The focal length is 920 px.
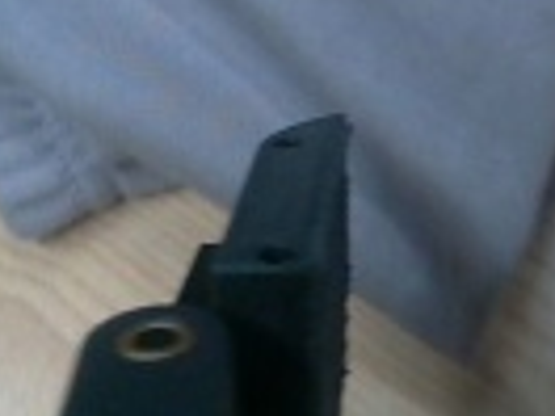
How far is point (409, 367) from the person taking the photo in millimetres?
130

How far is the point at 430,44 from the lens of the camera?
0.436 ft

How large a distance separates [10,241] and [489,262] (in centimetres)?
8.2

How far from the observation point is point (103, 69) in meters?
0.149

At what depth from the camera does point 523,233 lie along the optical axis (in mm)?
120

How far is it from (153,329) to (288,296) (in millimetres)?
11

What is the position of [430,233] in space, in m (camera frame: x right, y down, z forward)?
(0.021, 0.003, 0.123)

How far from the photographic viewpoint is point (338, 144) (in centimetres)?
9.5

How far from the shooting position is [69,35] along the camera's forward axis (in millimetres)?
154

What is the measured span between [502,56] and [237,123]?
0.133 ft

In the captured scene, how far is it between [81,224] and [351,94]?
5.1 cm

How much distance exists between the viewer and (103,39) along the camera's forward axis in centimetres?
15.2

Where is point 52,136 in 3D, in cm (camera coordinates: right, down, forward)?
(-3.7, -1.2, 15.6)

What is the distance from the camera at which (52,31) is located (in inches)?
6.11

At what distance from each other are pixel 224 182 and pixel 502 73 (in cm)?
4.3

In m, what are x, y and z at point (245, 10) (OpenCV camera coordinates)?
(-0.005, -0.032, 0.147)

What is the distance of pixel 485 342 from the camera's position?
12.9 centimetres
